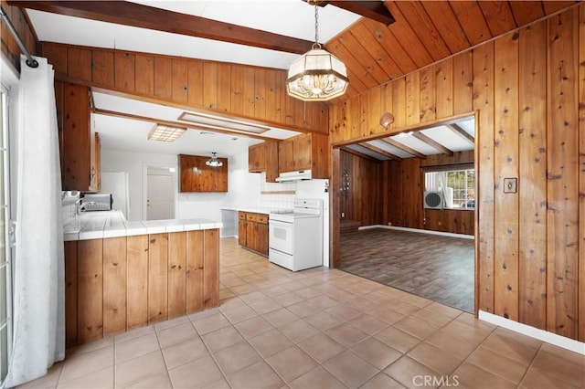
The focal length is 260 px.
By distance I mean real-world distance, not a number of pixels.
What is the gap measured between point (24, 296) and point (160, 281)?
946 mm

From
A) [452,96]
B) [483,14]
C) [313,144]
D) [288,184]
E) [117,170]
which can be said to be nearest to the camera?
[483,14]

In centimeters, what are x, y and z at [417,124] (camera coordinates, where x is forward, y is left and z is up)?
(306, -147, 82)

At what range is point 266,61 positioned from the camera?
3.18 metres

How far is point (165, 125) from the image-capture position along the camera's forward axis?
379 cm

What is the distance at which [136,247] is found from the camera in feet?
7.73

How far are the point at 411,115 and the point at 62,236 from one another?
3.59 m

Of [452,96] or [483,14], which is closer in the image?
[483,14]

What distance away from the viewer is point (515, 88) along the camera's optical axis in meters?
2.32

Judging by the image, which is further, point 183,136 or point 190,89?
point 183,136

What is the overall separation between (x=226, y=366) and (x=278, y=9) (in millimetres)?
2876

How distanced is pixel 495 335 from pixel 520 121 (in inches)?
74.4

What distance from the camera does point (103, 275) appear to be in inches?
87.3

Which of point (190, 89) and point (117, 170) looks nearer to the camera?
point (190, 89)

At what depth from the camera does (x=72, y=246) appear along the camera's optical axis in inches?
82.7

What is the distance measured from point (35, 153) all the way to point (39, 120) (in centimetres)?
22

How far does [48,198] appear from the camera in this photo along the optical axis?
5.72 feet

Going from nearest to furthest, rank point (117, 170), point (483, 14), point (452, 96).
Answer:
point (483, 14), point (452, 96), point (117, 170)

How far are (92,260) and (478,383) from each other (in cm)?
299

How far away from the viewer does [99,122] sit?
153 inches

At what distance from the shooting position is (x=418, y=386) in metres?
1.65

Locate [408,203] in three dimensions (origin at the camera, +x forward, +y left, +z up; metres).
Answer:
(8.65, -3.85, -0.29)

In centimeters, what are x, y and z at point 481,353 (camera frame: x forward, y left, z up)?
(199, -145, -122)
